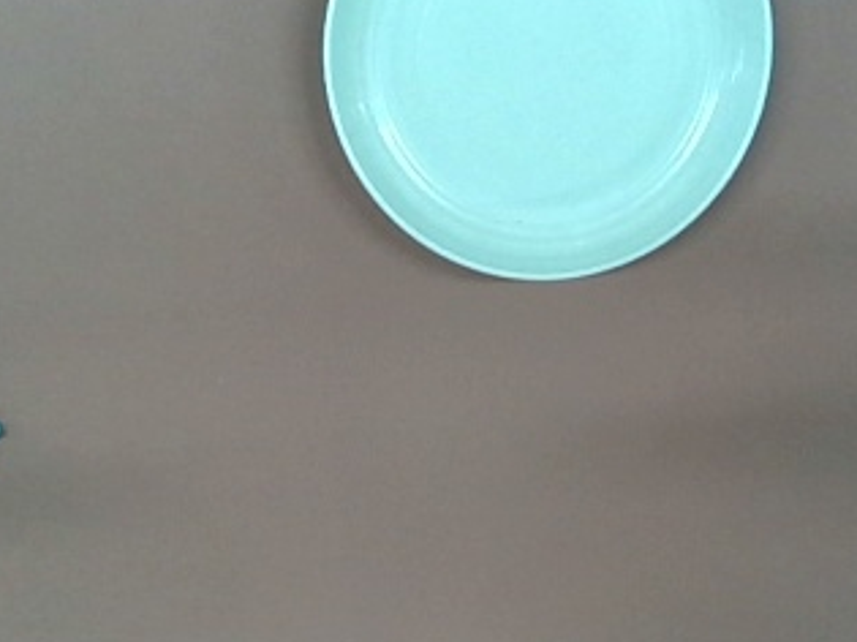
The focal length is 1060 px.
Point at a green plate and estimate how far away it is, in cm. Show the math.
Position in the image: (550, 47)
Edge pixels: (325, 66), (772, 25)
Size in pixels = √((772 - 325)² + (66 - 25)²) = 449 px
Physical size ≈ 19.8 cm
Depth = focal length × physical size / size in pixels = 1060 × 19.8 / 449 = 46.7 cm
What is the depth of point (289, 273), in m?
0.52
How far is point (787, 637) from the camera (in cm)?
59.3
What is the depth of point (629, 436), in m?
0.55
